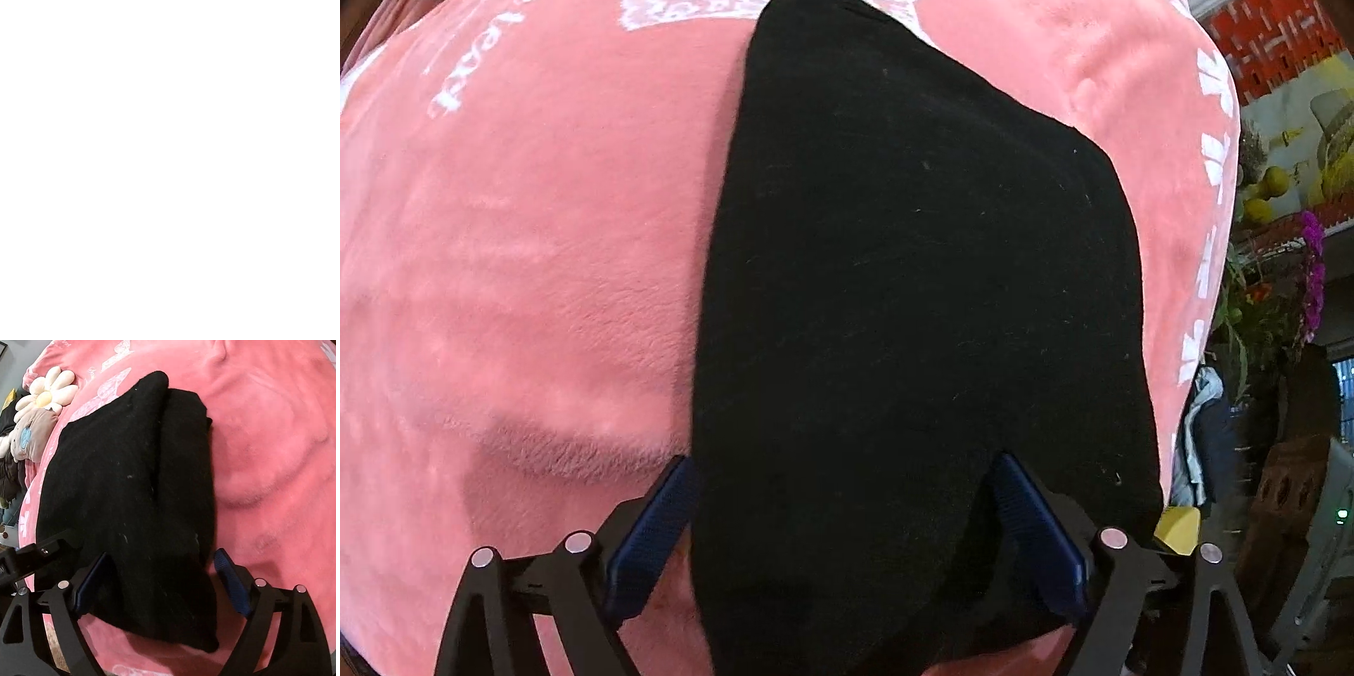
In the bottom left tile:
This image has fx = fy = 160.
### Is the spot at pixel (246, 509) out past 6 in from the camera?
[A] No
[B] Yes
[A] No

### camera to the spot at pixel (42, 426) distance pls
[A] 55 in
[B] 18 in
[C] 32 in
[B] 18 in

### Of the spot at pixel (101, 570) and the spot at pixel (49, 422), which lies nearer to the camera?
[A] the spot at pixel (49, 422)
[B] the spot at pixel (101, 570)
[B] the spot at pixel (101, 570)

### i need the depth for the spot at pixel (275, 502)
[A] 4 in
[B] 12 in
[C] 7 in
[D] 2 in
[A] 4 in

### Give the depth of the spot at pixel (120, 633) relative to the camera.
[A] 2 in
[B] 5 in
[B] 5 in

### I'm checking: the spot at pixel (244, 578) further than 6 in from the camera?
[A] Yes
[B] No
[B] No

